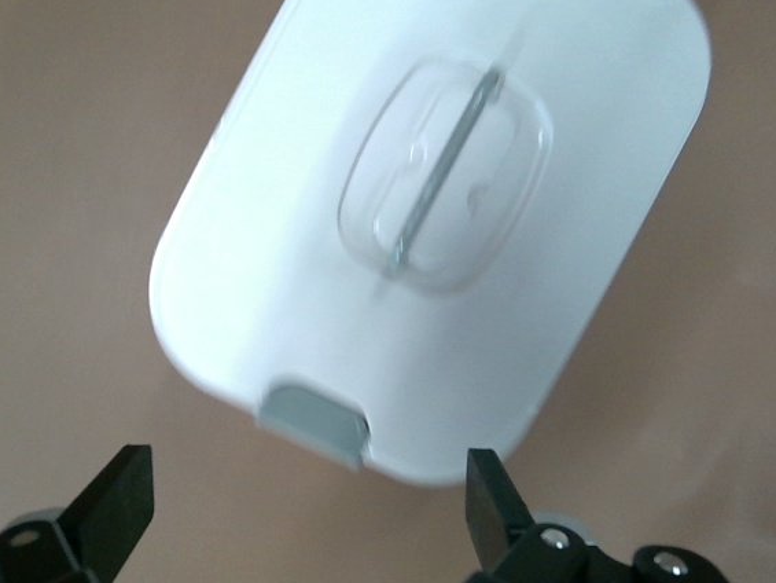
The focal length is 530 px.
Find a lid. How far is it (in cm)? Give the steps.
Location: (313, 239)
Opposite edges: (247, 70), (617, 268)
Span in the image = sqrt((617 - 247)^2 + (268 - 70)^2) = 420 px
Physical span: about 23.8 cm
Distance from the camera = focal length * physical span / span in the image = 530 * 23.8 / 420 = 30.0 cm
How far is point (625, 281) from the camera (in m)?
0.466
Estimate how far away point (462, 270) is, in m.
0.308
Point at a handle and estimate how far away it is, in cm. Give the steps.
Location: (441, 173)
Opposite edges: (390, 272), (499, 67)
Span in the image = sqrt((499 - 390)^2 + (272 - 67)^2) = 232 px
Physical span: about 12.9 cm
Distance from the camera = focal length * physical span / span in the image = 530 * 12.9 / 232 = 29.5 cm
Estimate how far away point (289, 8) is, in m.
0.274
